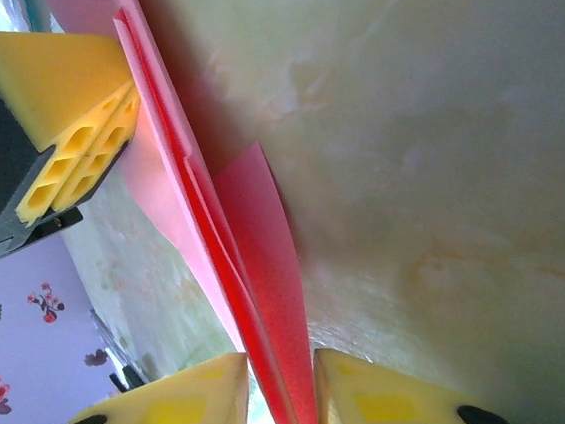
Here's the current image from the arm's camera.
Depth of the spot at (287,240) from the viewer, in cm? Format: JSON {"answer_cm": 9.5}
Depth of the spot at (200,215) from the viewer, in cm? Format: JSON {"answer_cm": 10.1}
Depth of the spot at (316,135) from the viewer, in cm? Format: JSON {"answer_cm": 7.6}
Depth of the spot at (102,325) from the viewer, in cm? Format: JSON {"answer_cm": 60.9}
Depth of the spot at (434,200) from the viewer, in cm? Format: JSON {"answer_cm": 6.1}
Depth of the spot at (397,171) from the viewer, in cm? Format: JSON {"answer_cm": 6.5}
